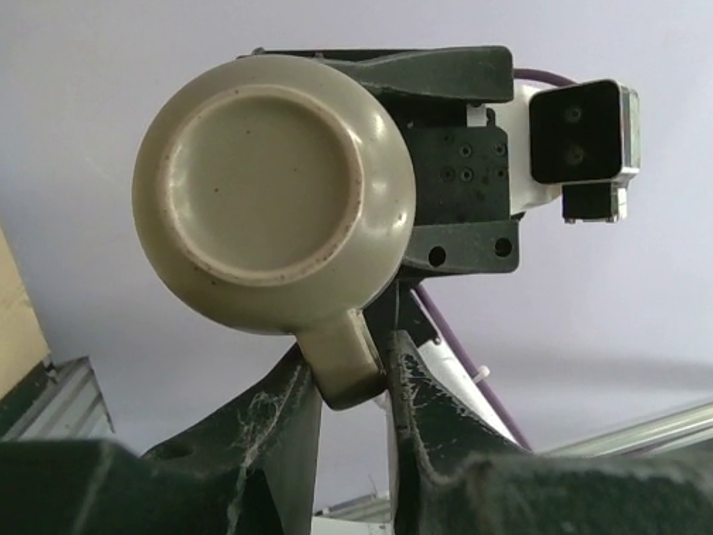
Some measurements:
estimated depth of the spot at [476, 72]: 20.8 centimeters
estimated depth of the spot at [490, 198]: 22.4 centimeters
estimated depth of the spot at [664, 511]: 3.1 centimeters
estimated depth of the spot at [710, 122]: 62.5 centimeters
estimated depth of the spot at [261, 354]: 66.8 centimeters
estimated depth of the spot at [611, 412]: 72.4 centimeters
